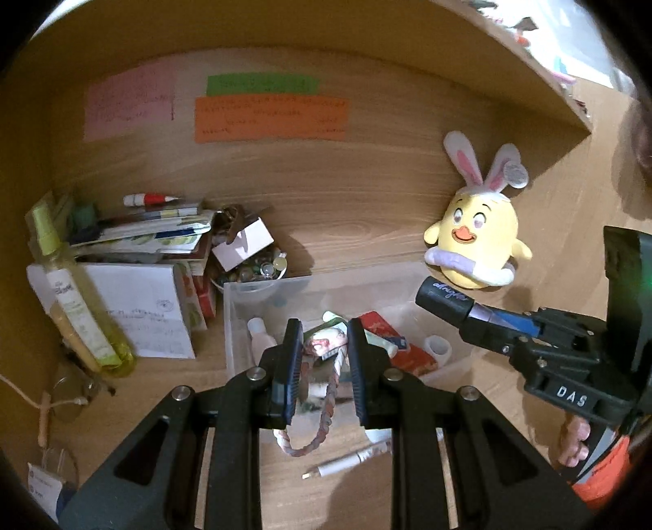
- which farther the white pen near 346,462 vs pixel 267,138: Pixel 267,138.
- camera depth of pixel 423,271: 32.7 centimeters.
- larger camera distance the small white bottle near 258,338 or pixel 417,248: Pixel 417,248.
- camera-nearest of pixel 121,352 and pixel 491,254: Pixel 121,352.
